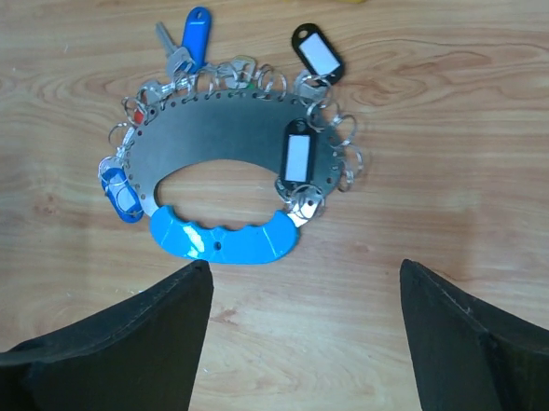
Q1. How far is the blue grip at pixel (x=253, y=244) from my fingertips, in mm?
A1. 130 mm.

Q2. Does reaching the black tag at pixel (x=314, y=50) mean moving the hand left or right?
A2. Right.

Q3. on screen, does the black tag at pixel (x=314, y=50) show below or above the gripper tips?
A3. Above.

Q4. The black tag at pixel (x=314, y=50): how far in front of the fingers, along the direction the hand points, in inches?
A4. 6.8 in.

